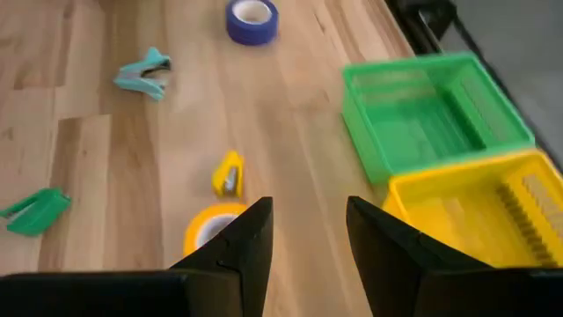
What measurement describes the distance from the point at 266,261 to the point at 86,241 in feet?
0.666

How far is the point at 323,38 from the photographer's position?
1.193 ft

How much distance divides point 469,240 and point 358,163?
0.400ft

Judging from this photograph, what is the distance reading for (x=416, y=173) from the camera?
0.719 ft

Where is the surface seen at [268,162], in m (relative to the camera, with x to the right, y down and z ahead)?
(-0.017, 0.004, 0.272)

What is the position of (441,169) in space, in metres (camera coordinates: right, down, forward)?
(0.122, 0.009, 0.224)

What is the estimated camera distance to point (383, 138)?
0.300 meters

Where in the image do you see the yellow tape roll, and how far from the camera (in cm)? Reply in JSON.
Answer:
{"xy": [207, 226], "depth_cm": 21.4}

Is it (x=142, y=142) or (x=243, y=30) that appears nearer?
(x=142, y=142)

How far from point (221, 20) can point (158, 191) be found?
0.231 metres

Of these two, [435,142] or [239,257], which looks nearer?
[239,257]

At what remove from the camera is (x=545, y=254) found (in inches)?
9.69

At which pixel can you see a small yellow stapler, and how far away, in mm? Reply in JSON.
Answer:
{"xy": [230, 174], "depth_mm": 246}

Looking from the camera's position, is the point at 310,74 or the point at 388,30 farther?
the point at 388,30

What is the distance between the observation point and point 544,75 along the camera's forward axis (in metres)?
1.408

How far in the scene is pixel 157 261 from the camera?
220 mm

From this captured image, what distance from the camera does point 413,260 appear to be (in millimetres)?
61

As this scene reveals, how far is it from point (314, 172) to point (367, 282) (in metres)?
0.190

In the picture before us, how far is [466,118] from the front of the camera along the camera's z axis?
12.05 inches
